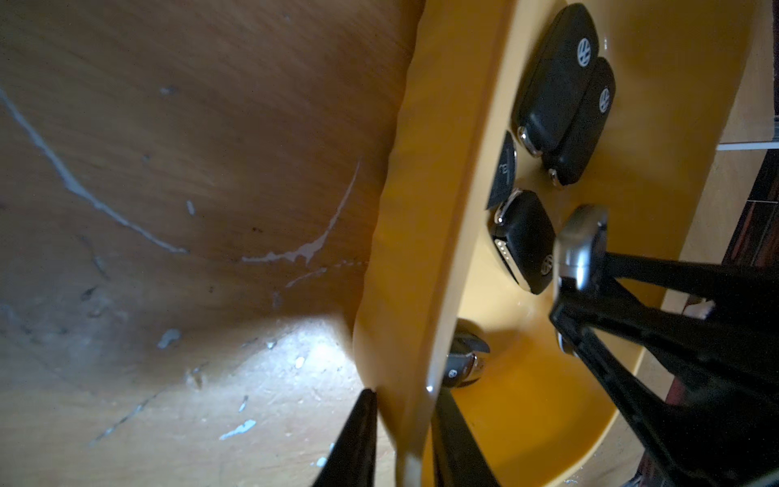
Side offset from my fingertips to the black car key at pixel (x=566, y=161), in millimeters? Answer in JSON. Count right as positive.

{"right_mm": 91}

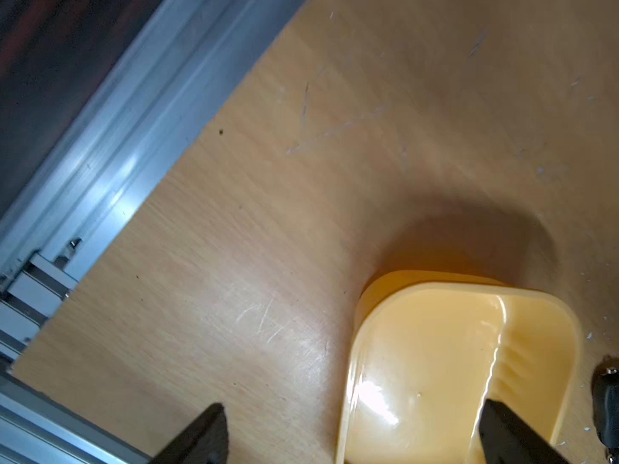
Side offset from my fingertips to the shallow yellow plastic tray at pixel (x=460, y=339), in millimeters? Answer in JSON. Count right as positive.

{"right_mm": 103}

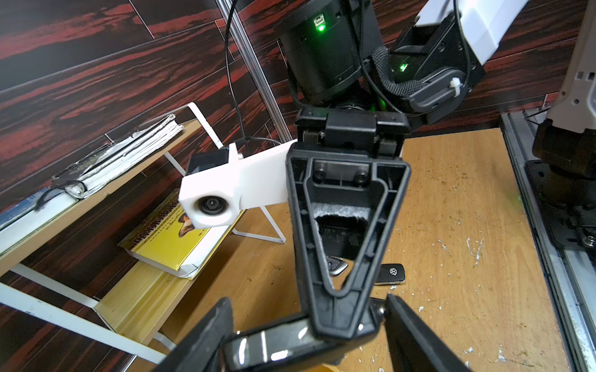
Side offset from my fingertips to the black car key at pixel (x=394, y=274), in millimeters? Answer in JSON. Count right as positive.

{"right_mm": 155}

